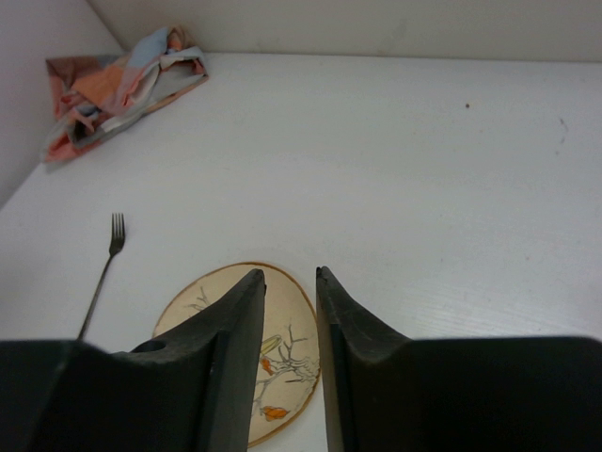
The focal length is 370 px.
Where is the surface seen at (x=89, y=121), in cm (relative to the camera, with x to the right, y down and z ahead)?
(-37.6, -18.8, 65.0)

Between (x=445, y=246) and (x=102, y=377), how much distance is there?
0.42 metres

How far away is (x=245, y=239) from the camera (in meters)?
0.49

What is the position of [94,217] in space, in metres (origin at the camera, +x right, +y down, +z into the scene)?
(-0.326, -0.017, 0.578)

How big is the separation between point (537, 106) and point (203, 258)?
490 mm

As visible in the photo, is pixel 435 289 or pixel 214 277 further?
pixel 214 277

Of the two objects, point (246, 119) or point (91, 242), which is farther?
point (246, 119)

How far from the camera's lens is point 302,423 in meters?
0.36

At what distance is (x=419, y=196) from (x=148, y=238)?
0.38 meters

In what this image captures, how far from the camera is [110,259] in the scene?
524mm

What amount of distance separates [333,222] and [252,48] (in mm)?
426

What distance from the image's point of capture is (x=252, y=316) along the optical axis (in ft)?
0.38

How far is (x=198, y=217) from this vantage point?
528 millimetres

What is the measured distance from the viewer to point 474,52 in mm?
560

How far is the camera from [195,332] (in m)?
0.08

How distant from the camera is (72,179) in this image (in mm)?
641

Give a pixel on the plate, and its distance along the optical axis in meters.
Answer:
[282, 377], 0.381 meters

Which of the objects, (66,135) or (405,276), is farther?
(66,135)
